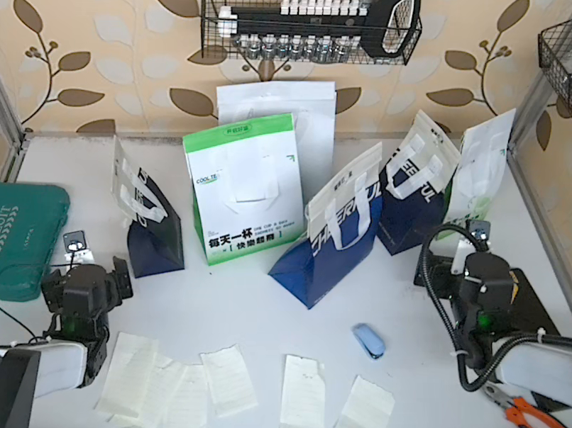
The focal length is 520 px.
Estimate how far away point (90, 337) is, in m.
0.733
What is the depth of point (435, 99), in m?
1.187
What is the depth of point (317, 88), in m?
0.987
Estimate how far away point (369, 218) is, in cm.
93.2
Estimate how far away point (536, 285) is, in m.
0.986
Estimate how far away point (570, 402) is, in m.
0.533
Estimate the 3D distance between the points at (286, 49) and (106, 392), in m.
0.652
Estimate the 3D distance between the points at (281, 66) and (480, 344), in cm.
67.5
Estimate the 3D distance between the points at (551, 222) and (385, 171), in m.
0.439
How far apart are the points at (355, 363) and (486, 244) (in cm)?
29.5
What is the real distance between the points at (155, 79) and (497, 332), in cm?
81.6
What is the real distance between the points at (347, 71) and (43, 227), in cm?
70.6
